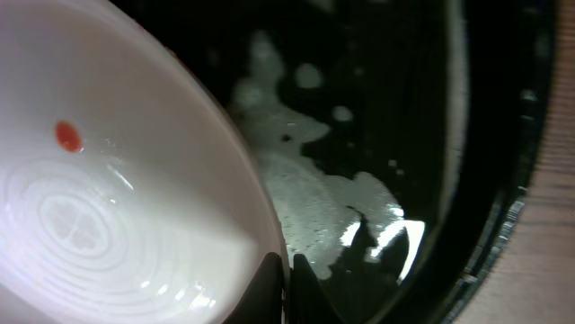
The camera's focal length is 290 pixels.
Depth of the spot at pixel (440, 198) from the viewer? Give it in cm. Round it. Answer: 12cm.
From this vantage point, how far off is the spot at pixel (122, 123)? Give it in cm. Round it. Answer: The spot at pixel (122, 123) sits about 10cm away.
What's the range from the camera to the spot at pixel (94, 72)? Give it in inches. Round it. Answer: 4in or so.
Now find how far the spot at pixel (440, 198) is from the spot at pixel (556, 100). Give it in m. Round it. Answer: About 0.05m apart.
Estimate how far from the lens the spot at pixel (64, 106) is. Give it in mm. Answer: About 98mm.
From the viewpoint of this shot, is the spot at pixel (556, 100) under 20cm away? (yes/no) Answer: yes
